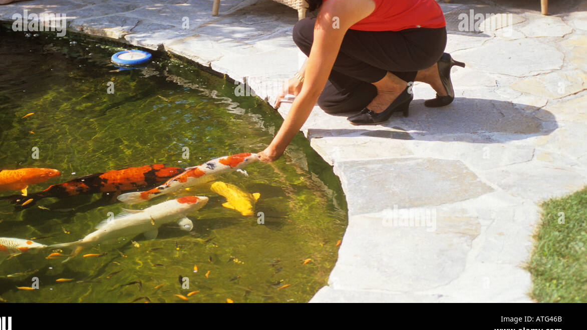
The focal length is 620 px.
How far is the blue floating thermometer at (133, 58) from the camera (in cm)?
470.7
